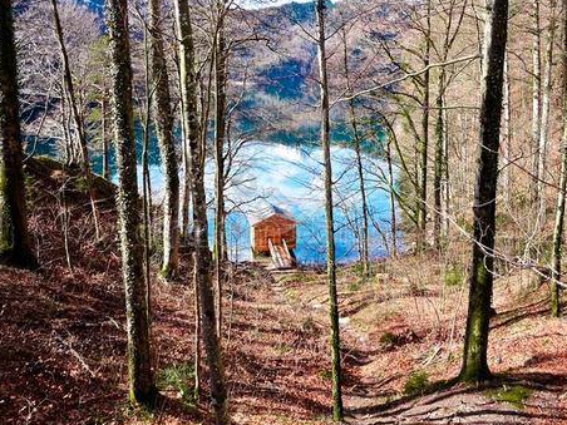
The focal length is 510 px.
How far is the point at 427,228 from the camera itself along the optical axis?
1938 centimetres

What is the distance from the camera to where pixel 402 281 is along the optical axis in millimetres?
17767

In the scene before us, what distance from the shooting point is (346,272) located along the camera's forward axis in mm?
23460

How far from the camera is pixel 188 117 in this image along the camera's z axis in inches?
205

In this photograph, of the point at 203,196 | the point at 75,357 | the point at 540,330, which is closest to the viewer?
the point at 203,196

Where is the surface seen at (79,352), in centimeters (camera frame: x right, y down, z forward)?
(-341, 235, 856)

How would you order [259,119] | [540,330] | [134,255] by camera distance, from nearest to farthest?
[134,255], [540,330], [259,119]

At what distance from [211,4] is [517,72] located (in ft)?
78.9

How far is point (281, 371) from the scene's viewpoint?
10.9 meters

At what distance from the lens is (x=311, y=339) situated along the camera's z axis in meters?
13.4

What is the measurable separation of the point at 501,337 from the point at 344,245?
23860mm

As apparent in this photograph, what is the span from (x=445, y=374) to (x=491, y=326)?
11.1 ft

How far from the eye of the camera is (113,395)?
772 centimetres

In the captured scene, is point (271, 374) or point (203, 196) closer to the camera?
point (203, 196)

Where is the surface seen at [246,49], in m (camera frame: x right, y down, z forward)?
(-0.91, -4.01, 12.54)

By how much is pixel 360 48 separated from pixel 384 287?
8556 mm

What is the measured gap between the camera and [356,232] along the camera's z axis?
19.5 m

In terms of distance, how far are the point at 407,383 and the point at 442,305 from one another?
200 inches

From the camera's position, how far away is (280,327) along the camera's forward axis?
1401 cm

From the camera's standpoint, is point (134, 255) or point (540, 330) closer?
point (134, 255)

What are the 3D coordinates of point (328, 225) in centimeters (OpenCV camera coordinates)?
(66, 19, 755)

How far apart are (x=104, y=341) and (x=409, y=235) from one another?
14771mm

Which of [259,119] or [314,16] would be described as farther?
[259,119]
